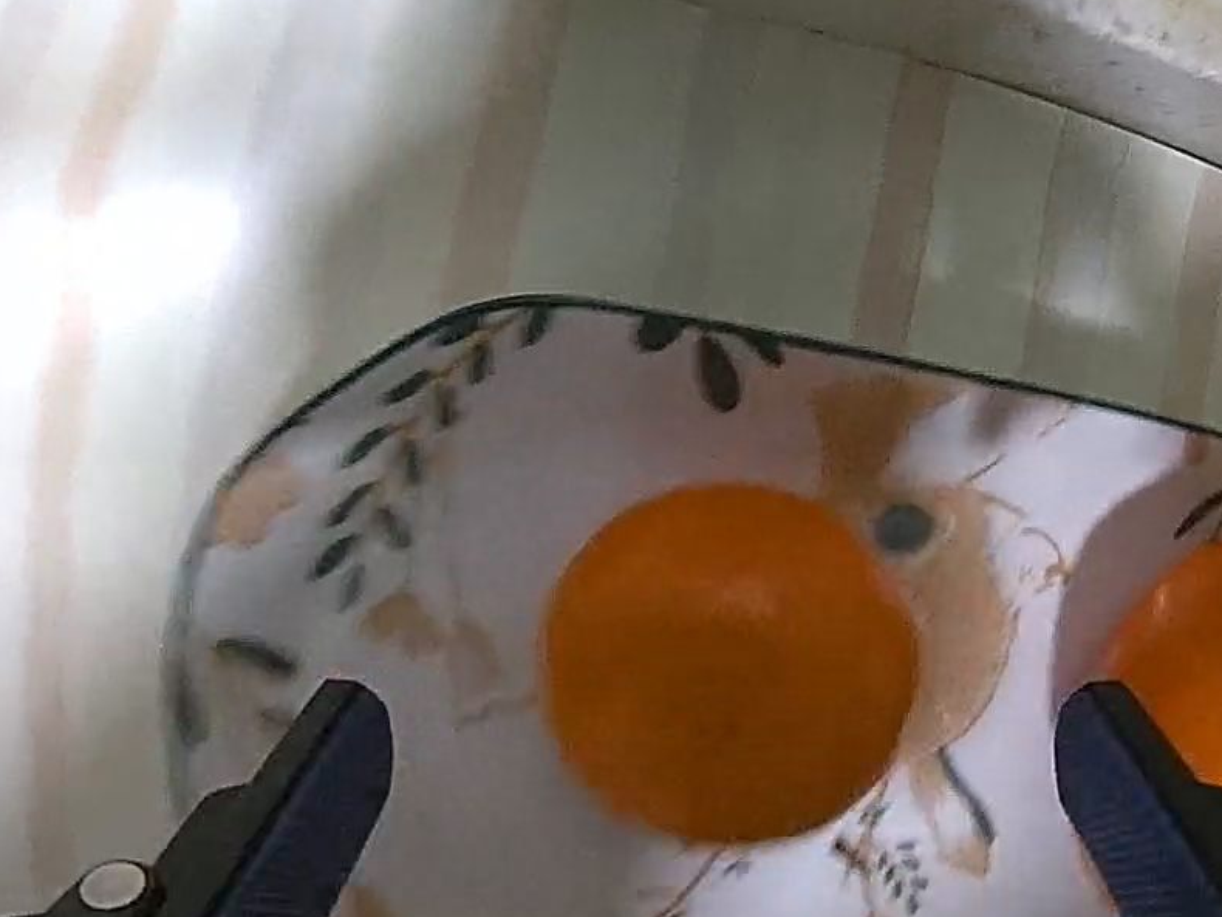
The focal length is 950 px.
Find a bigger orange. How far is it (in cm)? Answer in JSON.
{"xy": [724, 644], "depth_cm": 13.8}
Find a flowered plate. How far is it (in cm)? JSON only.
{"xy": [389, 546], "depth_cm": 17.0}
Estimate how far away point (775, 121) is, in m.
0.185
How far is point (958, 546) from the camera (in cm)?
19.1
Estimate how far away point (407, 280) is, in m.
0.176
